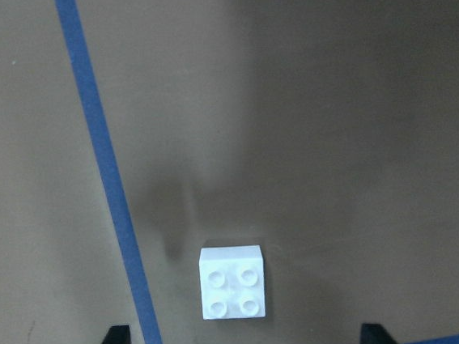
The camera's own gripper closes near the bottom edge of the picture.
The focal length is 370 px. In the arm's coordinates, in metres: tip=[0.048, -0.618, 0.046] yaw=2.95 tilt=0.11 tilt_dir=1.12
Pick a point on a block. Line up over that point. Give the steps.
Block: at (232, 282)
Spot straight below the gripper: (244, 297)
Gap right in the picture ≈ -0.005 m
Gap up in the picture ≈ 0.007 m
Picture right, in the arm's axes = (cos(yaw), sin(yaw)) = (cos(2.95), sin(2.95)) = (-0.982, 0.190)
Picture up, in the arm's axes = (-sin(yaw), cos(yaw)) = (-0.190, -0.982)
Move = gap right × picture right + gap up × picture up = -0.005 × (-0.982, 0.190) + 0.007 × (-0.190, -0.982) = (0.004, -0.008) m
New position = tip + move = (0.048, -0.618) + (0.004, -0.008) = (0.052, -0.626) m
Distance to move = √(0.004² + (-0.008)²) = 0.009 m
Lined up before the move (within 0.02 m)? 0.009 < 0.02, so yes
